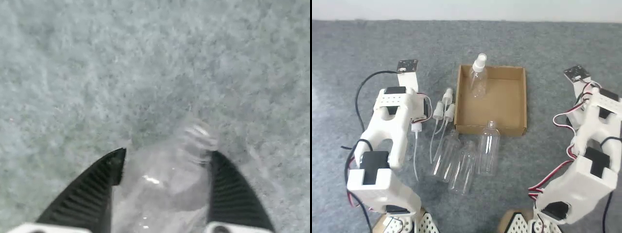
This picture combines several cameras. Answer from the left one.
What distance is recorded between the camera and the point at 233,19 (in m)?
0.124

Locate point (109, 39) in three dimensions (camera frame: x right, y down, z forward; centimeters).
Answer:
(-2.3, -3.9, 12.1)

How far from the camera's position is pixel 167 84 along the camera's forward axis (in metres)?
0.129

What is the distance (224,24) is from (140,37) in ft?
0.148

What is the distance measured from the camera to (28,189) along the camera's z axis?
0.139 meters

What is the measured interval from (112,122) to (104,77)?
2.5cm

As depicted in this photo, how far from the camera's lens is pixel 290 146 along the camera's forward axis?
0.148 m

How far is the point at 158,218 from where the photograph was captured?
13.9 cm

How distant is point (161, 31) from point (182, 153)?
66mm

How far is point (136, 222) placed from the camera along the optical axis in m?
0.141

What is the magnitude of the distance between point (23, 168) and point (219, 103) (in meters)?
0.118

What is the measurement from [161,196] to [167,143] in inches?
1.20

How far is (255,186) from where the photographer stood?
0.504ft

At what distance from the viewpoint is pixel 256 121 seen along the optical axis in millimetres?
141

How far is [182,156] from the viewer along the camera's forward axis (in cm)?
13.0

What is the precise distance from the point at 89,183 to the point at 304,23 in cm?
13.9

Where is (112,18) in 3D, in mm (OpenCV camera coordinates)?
(-22, -49, 119)

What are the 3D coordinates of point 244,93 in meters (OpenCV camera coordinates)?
(0.052, -0.013, 0.135)

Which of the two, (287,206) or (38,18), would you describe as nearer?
(38,18)
